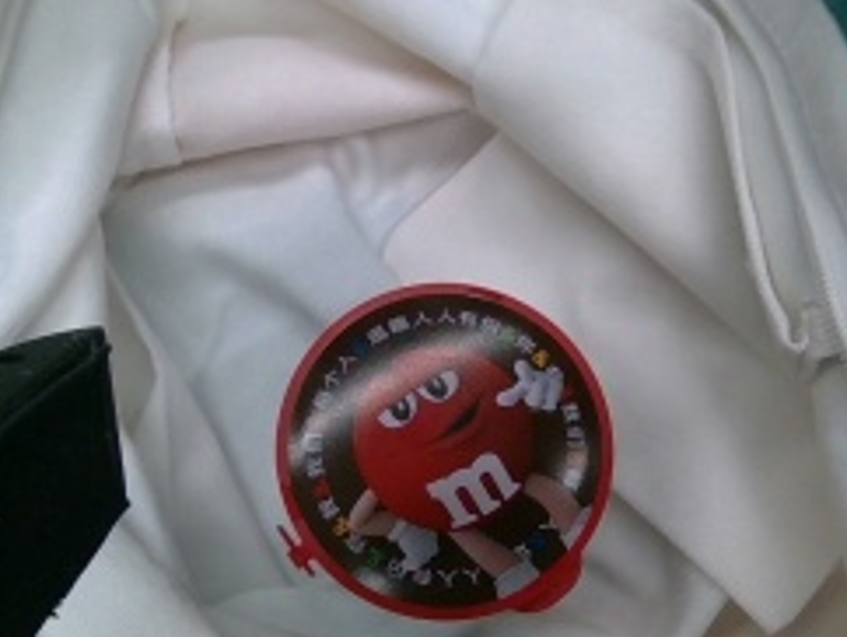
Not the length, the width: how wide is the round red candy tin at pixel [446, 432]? 63 millimeters
